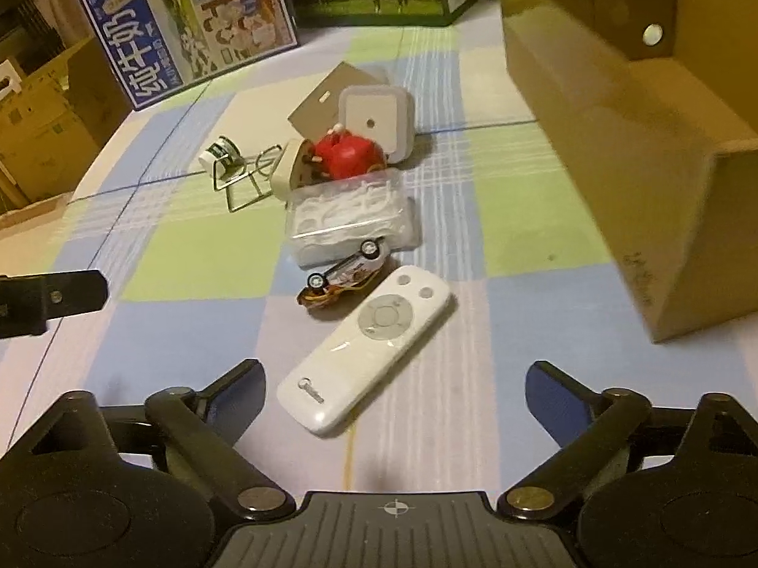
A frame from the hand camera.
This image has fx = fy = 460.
Split the photo with one vertical cut so the white remote and the small white bottle at <222, 155> land in different parts: is the white remote in the left or right part? right
A tight bounding box around the small white bottle at <222, 155> must grow to also include the red toy. Which side edge has to be pushed outward, the left or right one? right
If the small white bottle at <222, 155> were picked up and set down right beside the toy car, would it have moved mostly away from the camera or toward the camera? toward the camera
